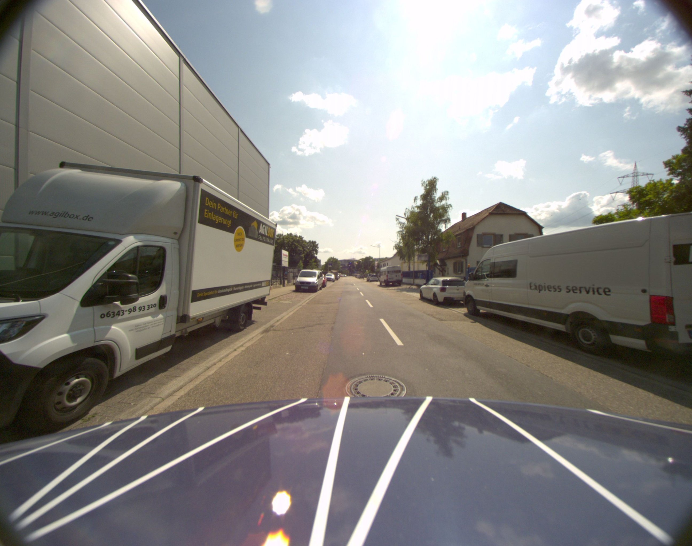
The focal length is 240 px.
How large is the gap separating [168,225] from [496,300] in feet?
27.8

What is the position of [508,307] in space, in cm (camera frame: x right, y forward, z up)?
(469, 706, -94)

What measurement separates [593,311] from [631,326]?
591 mm

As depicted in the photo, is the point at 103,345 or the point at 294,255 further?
the point at 294,255

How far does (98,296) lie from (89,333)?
0.40m

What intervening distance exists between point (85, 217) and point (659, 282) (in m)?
8.11

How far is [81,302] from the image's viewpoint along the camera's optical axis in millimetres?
2569

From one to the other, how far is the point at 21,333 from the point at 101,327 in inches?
23.3

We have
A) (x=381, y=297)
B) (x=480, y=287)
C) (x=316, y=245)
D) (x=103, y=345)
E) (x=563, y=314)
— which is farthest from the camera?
(x=316, y=245)

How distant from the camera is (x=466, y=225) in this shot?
1190 inches

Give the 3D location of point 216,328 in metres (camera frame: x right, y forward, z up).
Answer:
(-3.10, 5.79, -1.26)

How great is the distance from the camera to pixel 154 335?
3.48 metres

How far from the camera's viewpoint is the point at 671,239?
3633 mm

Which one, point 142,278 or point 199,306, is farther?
point 199,306

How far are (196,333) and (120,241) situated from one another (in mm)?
2616

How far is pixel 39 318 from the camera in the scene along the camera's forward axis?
2.27 m

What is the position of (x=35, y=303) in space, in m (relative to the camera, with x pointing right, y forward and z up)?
(-2.99, 2.33, -0.26)

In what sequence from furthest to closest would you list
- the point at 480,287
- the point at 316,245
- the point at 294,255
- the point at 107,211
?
the point at 316,245, the point at 294,255, the point at 480,287, the point at 107,211

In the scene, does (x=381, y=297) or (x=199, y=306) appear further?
(x=381, y=297)

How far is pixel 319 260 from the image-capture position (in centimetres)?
7660

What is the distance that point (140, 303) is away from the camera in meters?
3.27

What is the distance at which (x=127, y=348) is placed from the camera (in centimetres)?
306

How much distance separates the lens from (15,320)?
7.19 ft
